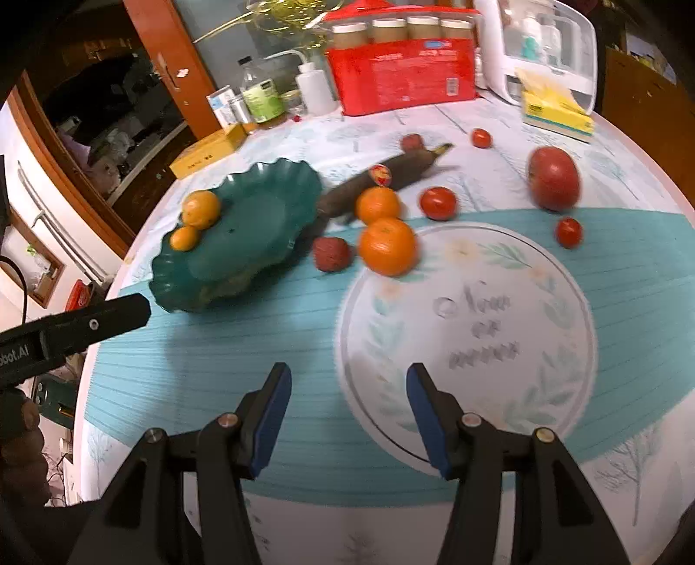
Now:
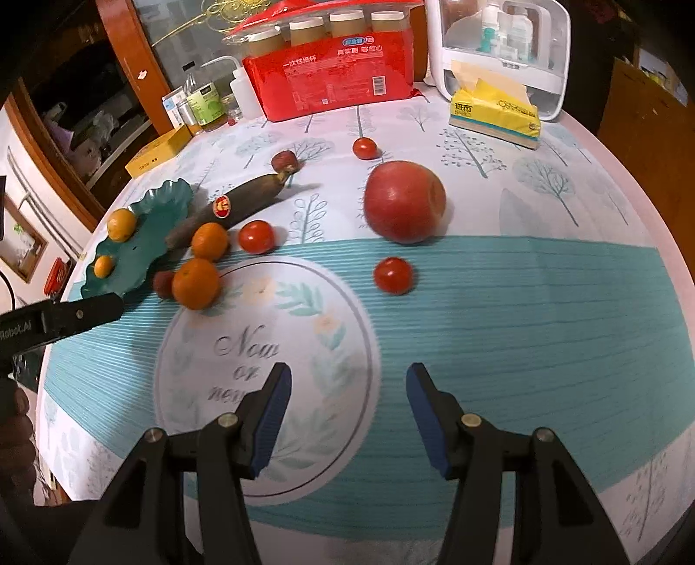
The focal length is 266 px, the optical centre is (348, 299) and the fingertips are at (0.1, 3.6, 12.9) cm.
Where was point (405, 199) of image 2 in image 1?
[568, 174]
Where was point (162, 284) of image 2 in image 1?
[327, 252]
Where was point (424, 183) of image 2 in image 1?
[571, 162]
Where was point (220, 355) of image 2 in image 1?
[446, 317]
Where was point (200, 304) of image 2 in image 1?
[406, 266]
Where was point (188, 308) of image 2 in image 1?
[381, 276]
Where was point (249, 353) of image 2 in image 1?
[482, 309]
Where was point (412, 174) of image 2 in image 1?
[566, 157]
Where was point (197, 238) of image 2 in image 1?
[368, 201]
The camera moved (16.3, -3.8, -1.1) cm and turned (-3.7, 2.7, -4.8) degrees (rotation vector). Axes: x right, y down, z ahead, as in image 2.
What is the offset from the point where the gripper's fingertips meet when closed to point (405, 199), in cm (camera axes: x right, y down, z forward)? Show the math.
In image 1: (568, 174)
Lens distortion: too large to triangulate
Estimated depth ≈ 16.9 cm
Right of the camera ≈ 3.9 cm
Down from the camera ≈ -6.8 cm
From the fingertips = (right, down, depth) - fingertips = (3.9, -6.8, 16.9) - (0.1, 3.6, 12.9) = (3.8, -10.4, 4.0) cm
Would closing now pinch that exact spot? no
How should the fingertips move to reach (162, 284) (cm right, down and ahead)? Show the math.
In image 1: (327, 252)
Lens distortion: too large to triangulate
Estimated depth ≈ 21.2 cm
Right of the camera ≈ -18.1 cm
Down from the camera ≈ -1.4 cm
From the fingertips = (right, down, depth) - fingertips = (-18.1, -1.4, 21.2) - (0.1, 3.6, 12.9) = (-18.2, -5.0, 8.3) cm
Would closing now pinch that exact spot? no
